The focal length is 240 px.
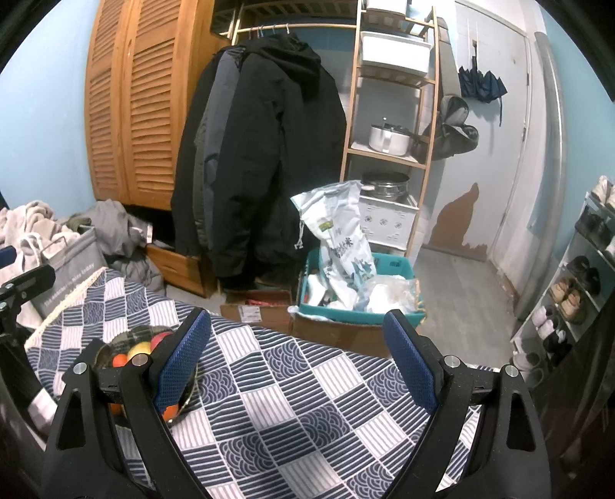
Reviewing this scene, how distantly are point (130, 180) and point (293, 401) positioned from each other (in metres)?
0.996

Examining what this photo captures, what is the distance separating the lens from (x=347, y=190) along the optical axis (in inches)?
25.28

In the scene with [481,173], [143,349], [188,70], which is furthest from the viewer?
[481,173]

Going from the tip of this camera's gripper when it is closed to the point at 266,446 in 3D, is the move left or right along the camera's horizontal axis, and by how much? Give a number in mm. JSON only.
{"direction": "left", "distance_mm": 50}

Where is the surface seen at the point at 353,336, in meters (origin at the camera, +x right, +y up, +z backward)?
(0.155, -0.246, -0.616)

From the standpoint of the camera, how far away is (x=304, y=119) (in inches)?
23.67

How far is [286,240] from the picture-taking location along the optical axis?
0.706 metres

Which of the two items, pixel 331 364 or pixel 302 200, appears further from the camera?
pixel 302 200

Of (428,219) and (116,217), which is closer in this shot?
(116,217)

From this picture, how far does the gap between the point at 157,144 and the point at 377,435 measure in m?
1.017

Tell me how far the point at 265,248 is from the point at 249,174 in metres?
0.254

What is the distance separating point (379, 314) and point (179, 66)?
94.7cm

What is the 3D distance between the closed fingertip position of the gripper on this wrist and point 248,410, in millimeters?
311

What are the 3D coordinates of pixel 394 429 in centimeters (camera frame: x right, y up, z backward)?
(17.3, -32.2, -30.4)

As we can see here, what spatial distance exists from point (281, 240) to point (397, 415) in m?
0.563

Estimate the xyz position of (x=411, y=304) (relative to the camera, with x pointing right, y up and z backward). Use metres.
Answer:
(0.304, -0.150, -0.569)

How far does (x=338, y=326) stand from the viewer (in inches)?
23.62

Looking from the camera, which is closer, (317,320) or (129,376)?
(129,376)

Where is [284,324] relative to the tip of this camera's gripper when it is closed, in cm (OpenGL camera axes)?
(-4.8, -23.6, -69.3)

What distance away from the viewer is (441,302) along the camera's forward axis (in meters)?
1.110

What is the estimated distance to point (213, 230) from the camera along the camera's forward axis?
64.8cm

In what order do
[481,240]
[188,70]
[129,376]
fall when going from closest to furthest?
[129,376], [188,70], [481,240]

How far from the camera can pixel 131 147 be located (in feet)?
2.338

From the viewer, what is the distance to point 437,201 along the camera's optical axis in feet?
4.578

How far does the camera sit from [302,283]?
25.68 inches

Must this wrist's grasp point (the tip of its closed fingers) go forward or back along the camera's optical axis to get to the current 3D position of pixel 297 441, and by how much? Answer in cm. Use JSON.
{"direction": "forward", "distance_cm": 16.0}

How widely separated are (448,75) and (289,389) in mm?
1033
